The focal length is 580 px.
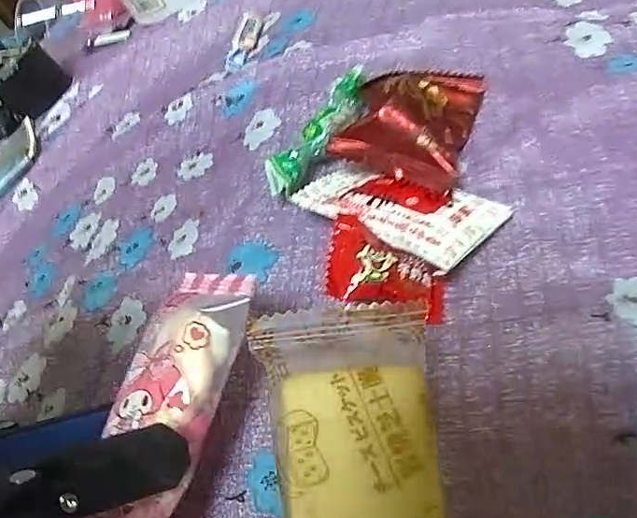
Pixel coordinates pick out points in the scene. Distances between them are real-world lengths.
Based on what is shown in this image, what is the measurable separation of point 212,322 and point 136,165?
184 mm

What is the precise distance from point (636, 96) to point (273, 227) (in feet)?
0.531

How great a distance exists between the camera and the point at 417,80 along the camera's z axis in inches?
8.96

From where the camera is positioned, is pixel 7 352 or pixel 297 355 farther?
pixel 7 352

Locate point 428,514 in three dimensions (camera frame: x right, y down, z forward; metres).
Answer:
(0.022, 0.052, 0.108)

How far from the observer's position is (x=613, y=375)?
0.490ft

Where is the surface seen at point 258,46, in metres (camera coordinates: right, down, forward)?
(-0.038, -0.133, 0.339)

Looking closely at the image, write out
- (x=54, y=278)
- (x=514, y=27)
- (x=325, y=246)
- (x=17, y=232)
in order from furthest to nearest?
(x=17, y=232), (x=54, y=278), (x=514, y=27), (x=325, y=246)

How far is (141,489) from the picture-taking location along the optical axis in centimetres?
13.8

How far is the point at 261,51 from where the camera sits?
1.090 ft

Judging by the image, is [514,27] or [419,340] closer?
[419,340]

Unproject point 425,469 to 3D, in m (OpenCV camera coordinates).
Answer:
(0.023, 0.044, 0.114)

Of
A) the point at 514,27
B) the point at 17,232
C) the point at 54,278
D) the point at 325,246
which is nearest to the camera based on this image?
the point at 325,246

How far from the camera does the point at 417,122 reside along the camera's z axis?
8.19 inches

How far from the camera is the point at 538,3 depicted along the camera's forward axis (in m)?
0.273

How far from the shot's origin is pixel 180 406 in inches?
6.19

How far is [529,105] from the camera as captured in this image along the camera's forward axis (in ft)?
0.745

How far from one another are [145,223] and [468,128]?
0.523 feet

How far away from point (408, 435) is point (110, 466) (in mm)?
75

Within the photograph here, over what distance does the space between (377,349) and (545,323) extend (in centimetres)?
6.8

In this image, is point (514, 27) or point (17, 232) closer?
point (514, 27)

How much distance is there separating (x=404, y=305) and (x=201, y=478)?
0.327 feet

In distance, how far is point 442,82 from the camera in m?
0.228
